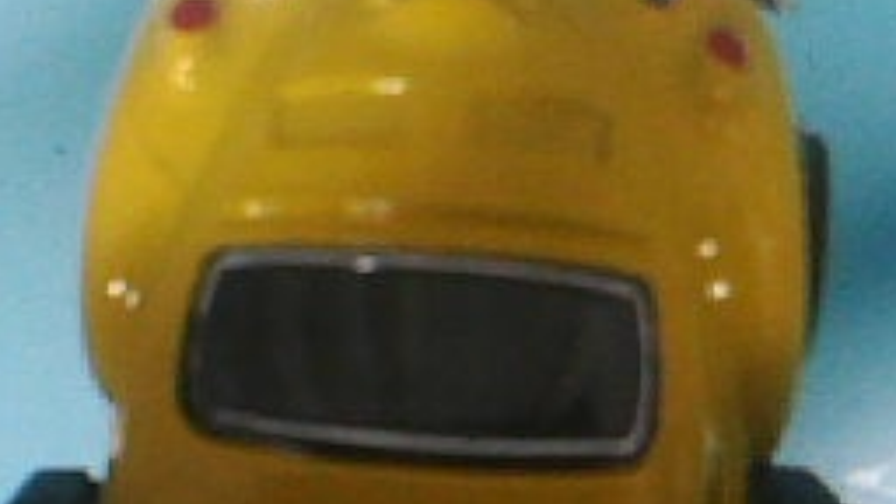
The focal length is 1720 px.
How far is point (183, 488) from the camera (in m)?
0.097
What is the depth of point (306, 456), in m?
0.096
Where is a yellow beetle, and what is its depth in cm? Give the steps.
Pixel: (456, 246)
Opposite edges: (106, 486), (743, 486)
Apparent span = 743 - 106 = 637 px
Actual span ≈ 3.9 cm
Depth = focal length * actual span / apparent span = 1720 * 3.9 / 637 = 10.5 cm
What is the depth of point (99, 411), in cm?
23.1
